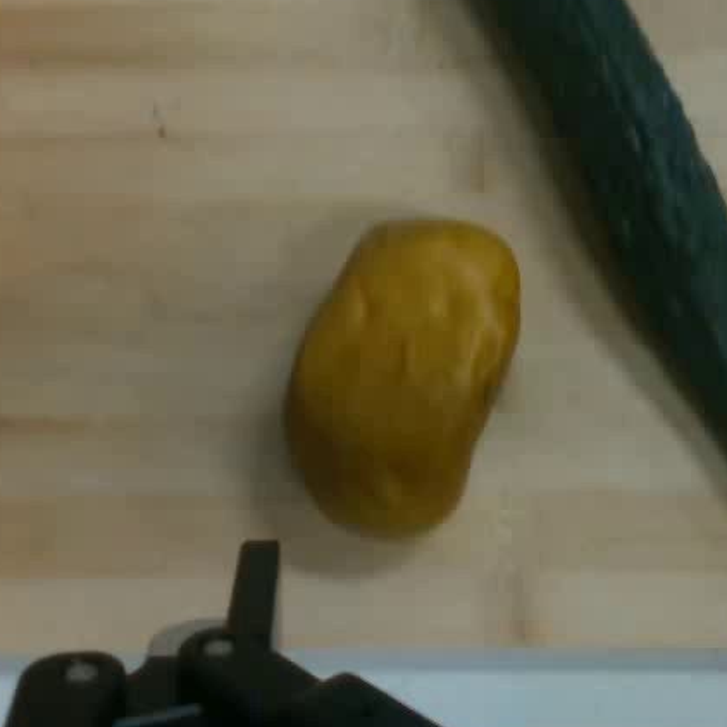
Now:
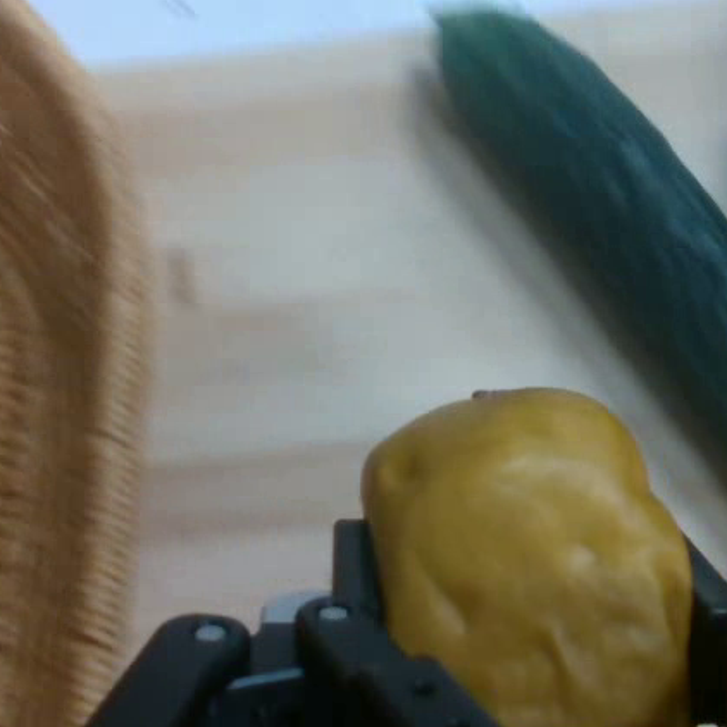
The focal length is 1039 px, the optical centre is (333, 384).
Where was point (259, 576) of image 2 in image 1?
[80, 107]
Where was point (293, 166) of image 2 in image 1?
out of view
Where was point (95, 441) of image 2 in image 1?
out of view
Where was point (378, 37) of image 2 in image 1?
out of view
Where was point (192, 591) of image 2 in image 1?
[21, 115]
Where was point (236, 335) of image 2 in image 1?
out of view
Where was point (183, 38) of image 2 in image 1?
out of view
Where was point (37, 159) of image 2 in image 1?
out of view
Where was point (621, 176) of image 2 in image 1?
out of view
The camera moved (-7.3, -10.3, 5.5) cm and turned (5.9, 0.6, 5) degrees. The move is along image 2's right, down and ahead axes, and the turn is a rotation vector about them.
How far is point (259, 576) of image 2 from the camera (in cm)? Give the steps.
In image 1: (80, 107)
Lens distortion: small
Without the rotation = (80, 107) rotated by (-5.9, -0.6, -5) degrees = (56, 241)
Disparity in y = 241 - 576 = -335 px
Pixels from centre = 241 - 384 = -143 px
Depth = (focal length × move down - pixels from centre × move ahead) / disparity = (1039 × (-10.3) - (-143) × 5.5) / (-335) = (-10701.7 - (-786.5)) / (-335) = -9915.2 / (-335) = 29.6 cm
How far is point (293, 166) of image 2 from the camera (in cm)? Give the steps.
In image 1: out of view, so can't triangulate
Depth by eye ≈ 33.7 cm
